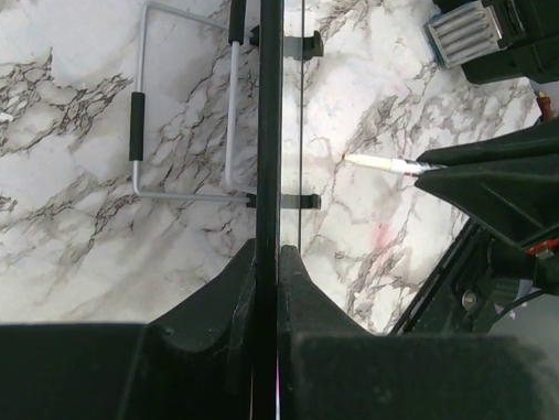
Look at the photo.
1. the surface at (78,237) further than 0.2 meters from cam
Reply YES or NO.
YES.
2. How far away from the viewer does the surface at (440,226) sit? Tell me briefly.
0.554 meters from the camera.
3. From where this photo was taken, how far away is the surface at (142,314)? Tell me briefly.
0.341 meters or so.
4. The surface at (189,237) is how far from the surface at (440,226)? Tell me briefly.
Somewhere around 0.342 meters.
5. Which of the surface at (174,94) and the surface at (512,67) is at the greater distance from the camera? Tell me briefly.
That would be the surface at (512,67).
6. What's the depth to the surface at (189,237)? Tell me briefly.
Around 0.362 meters.
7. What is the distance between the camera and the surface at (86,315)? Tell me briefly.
Roughly 0.318 meters from the viewpoint.
